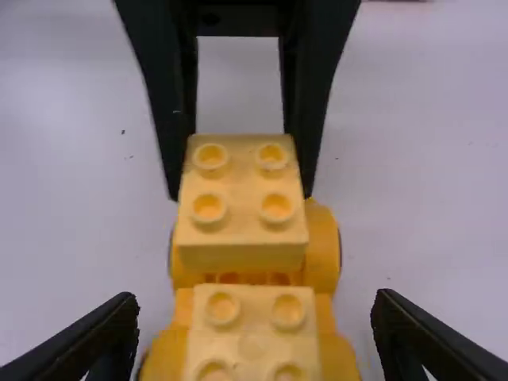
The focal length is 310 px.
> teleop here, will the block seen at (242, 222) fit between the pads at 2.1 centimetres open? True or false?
False.
